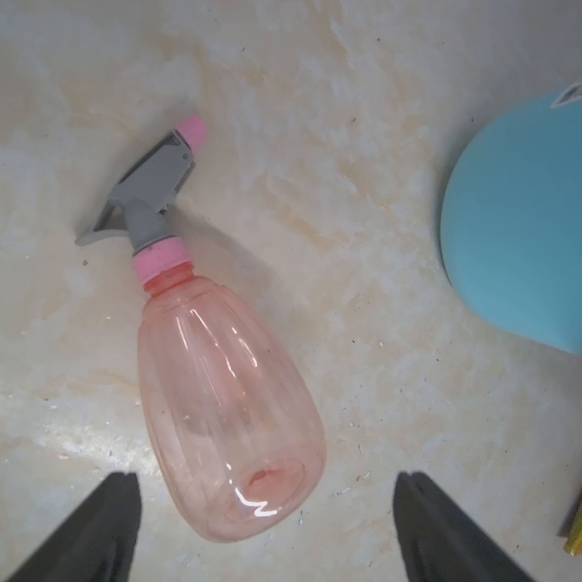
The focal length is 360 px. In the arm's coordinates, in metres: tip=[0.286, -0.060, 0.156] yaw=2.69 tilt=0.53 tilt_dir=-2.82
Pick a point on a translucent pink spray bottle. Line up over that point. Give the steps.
Translucent pink spray bottle: pixel (235, 427)
Spot straight below the gripper: (190, 375)
Gap right in the image ≈ 0.019 m
Gap up in the image ≈ -0.022 m
Image right, in the arm's axes = (cos(yaw), sin(yaw)) = (cos(2.69), sin(2.69)) = (-0.900, 0.436)
Image up, in the arm's axes = (-sin(yaw), cos(yaw)) = (-0.436, -0.900)
Move = gap right × image right + gap up × image up = 0.019 × (-0.900, 0.436) + (-0.022) × (-0.436, -0.900) = (-0.008, 0.028) m
New position = tip + move = (0.286, -0.060) + (-0.008, 0.028) = (0.278, -0.032) m
Length of the move = √((-0.008)² + 0.028²) = 0.029 m
Lined up to begin with (within 0.02 m)? 0.029 ≥ 0.02, so no
